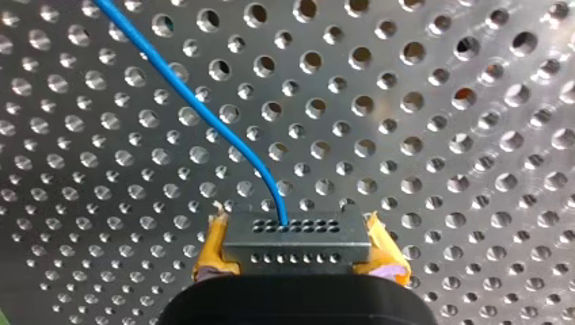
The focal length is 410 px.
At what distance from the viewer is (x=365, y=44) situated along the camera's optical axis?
0.534 ft

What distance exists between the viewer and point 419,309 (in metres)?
0.080

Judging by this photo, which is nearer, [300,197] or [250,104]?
[250,104]

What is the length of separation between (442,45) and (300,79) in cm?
5.8

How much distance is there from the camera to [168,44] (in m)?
0.175

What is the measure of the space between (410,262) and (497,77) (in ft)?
0.329

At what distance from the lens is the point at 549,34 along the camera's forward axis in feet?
0.497

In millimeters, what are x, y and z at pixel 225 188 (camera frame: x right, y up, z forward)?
(-32, -8, 208)

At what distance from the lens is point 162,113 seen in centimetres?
19.2

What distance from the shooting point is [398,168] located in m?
0.188

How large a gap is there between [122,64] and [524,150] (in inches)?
7.04

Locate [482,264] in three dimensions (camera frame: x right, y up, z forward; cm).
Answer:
(9.7, -4.6, 20.7)

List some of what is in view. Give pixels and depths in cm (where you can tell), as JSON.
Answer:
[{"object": "grey connector", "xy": [294, 234], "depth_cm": 11.6}, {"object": "blue cable", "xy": [197, 107]}]

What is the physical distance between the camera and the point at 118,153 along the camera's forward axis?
0.208 meters

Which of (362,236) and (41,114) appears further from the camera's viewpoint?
(41,114)

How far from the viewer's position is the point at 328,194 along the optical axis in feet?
0.660

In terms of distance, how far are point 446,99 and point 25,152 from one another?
8.29 inches

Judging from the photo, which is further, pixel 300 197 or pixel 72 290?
pixel 72 290
